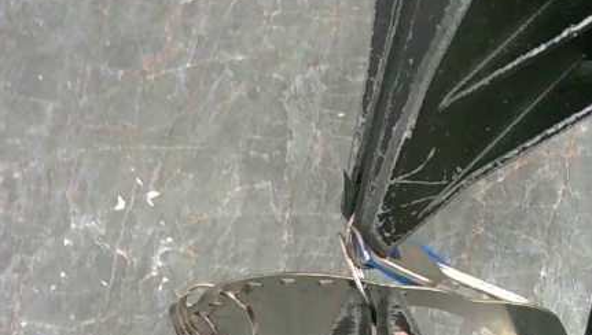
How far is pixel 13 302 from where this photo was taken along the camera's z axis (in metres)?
0.439

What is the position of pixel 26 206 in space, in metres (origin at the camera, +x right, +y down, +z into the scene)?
(-0.201, 0.031, 0.481)

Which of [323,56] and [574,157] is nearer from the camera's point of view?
[574,157]

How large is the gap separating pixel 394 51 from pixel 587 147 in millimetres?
372

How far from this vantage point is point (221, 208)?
0.456 m

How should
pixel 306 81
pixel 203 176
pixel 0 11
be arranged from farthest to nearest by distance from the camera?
pixel 0 11, pixel 306 81, pixel 203 176

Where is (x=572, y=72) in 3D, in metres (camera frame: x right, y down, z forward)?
(0.069, -0.024, 0.142)

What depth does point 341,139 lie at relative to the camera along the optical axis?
1.555ft

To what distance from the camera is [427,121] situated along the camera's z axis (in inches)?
5.10

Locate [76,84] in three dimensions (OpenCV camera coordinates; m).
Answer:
(-0.182, -0.068, 0.539)

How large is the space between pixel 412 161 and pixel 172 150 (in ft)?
1.241

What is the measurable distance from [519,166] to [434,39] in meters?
0.352

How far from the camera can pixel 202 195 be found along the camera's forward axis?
0.465 m

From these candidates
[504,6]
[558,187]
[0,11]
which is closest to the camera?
[504,6]

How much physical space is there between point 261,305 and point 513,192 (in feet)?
1.033

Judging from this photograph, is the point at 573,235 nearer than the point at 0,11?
Yes

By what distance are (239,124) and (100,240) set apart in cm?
13.8

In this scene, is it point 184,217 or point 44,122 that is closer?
point 184,217

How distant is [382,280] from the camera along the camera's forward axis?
147 millimetres

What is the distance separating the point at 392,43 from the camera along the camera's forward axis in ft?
0.424

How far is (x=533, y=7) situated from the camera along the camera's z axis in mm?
131

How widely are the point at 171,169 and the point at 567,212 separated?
30.4 cm

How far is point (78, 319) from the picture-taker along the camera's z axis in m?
0.425
